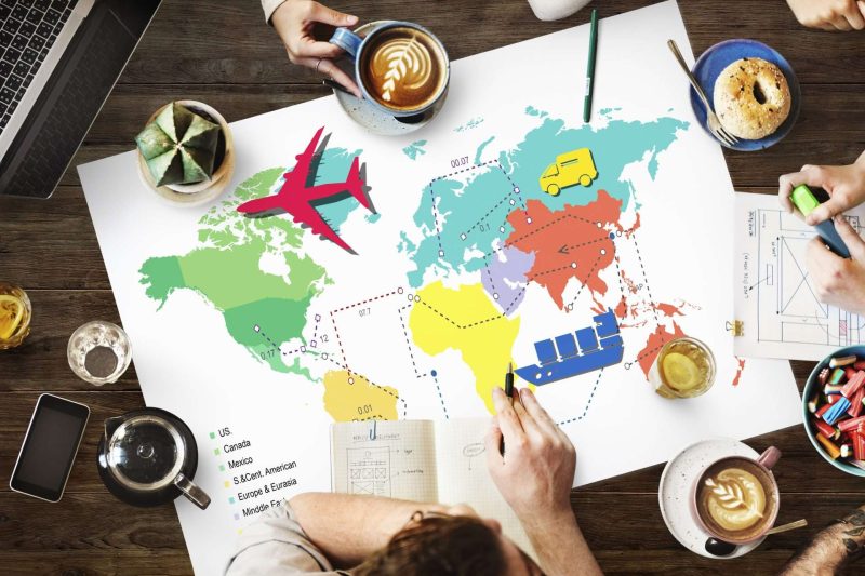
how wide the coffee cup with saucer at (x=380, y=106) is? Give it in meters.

~0.143 m

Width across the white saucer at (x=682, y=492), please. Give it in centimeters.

~14.4 cm

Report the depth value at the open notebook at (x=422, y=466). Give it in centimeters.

~131.0 cm

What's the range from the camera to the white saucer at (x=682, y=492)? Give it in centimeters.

~131.7 cm

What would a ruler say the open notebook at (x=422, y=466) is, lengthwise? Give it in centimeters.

~27.0 cm

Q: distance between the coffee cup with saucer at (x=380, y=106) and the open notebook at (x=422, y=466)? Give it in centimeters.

~44.1 cm

